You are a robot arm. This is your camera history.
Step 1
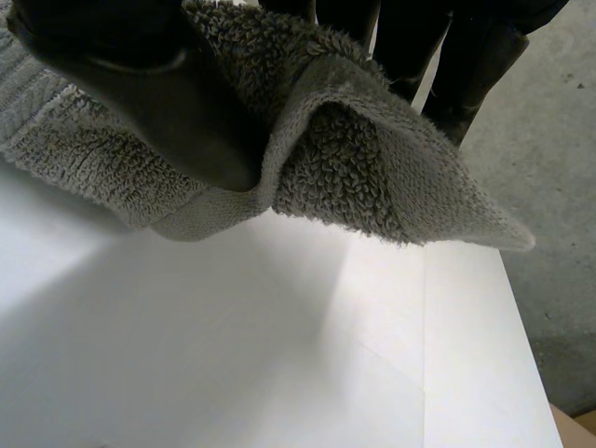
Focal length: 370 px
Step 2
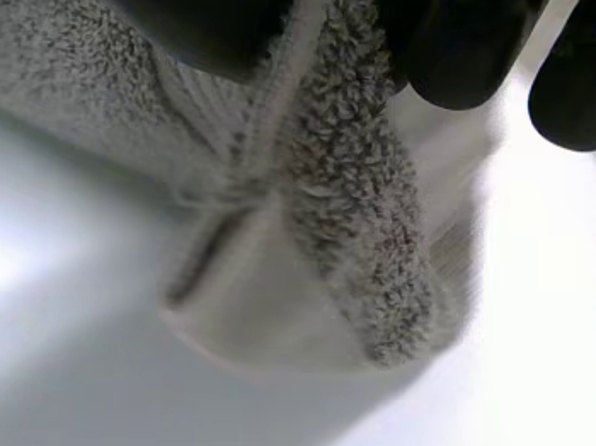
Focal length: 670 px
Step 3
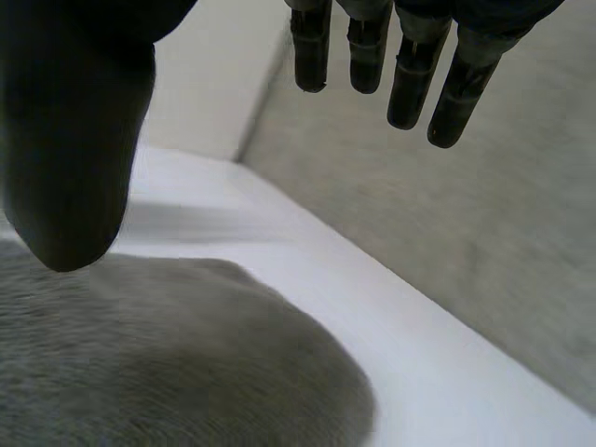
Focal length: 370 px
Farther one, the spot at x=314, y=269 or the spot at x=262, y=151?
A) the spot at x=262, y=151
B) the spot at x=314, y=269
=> A) the spot at x=262, y=151
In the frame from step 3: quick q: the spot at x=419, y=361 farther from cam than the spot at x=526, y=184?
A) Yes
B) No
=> B) No
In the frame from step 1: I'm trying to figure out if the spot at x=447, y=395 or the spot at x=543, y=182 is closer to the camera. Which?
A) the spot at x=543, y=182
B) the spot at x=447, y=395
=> B) the spot at x=447, y=395
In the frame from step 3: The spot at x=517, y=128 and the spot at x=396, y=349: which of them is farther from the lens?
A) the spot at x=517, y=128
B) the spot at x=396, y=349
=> A) the spot at x=517, y=128
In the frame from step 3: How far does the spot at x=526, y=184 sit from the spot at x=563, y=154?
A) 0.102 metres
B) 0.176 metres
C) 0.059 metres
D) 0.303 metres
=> C) 0.059 metres
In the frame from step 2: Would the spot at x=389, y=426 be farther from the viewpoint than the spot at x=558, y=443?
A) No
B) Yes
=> A) No
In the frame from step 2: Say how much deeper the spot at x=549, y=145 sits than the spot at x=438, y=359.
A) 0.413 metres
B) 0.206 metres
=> B) 0.206 metres
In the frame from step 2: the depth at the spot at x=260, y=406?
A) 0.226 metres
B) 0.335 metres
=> A) 0.226 metres
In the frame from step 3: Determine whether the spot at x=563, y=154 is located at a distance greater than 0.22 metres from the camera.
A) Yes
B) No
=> A) Yes
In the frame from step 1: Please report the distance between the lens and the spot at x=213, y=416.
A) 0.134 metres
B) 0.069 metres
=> A) 0.134 metres
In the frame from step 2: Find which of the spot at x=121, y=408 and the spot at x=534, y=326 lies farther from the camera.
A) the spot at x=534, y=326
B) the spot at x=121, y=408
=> A) the spot at x=534, y=326
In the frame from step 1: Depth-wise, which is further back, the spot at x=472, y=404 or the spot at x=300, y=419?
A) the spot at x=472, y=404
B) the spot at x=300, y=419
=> A) the spot at x=472, y=404
